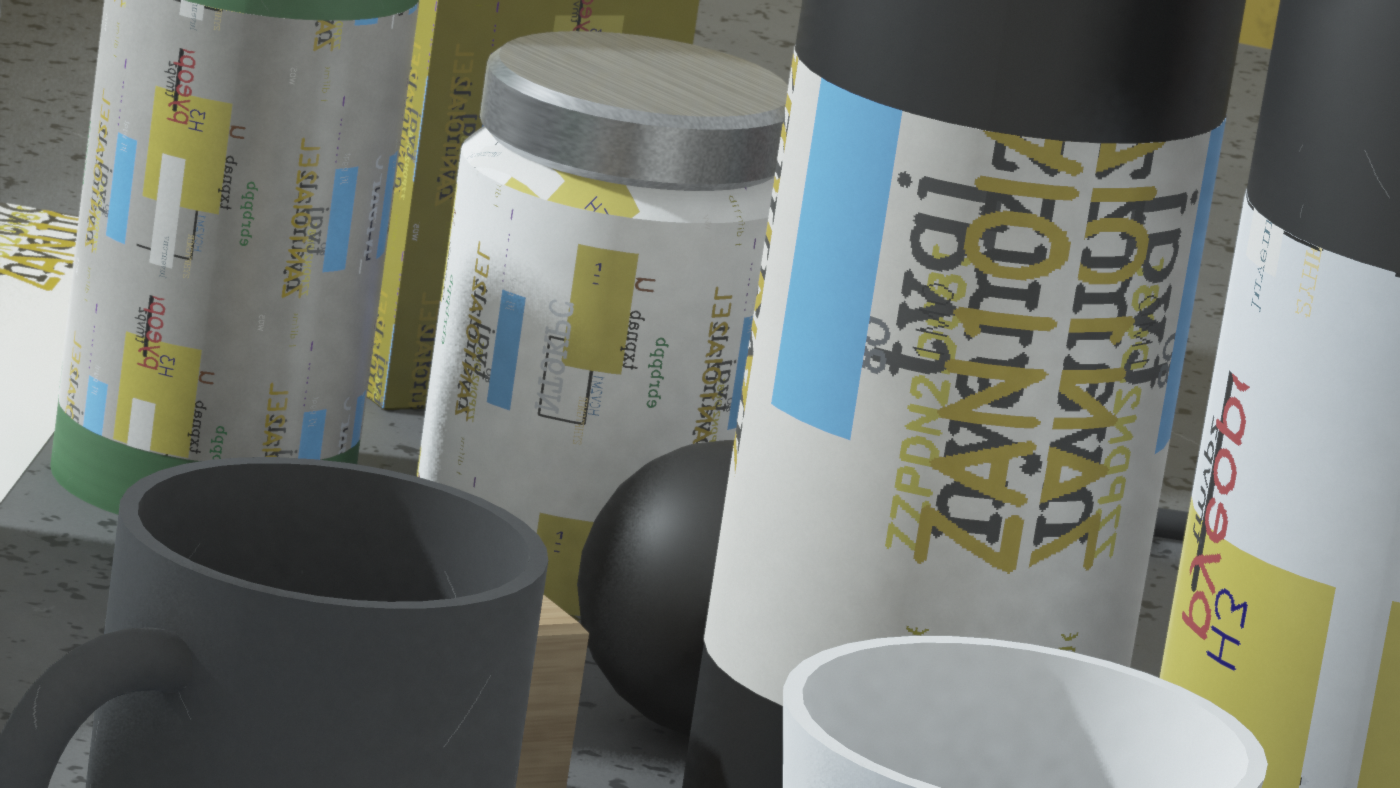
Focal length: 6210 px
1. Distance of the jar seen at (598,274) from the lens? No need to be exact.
about 47 inches
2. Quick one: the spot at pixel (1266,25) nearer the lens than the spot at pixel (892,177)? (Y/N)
N
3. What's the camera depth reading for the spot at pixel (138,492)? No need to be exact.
about 40 inches
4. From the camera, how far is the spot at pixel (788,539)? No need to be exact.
about 42 inches
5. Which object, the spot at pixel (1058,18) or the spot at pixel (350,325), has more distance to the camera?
the spot at pixel (350,325)
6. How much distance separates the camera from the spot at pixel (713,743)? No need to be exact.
about 43 inches
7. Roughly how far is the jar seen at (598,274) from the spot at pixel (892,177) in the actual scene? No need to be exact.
about 6 inches
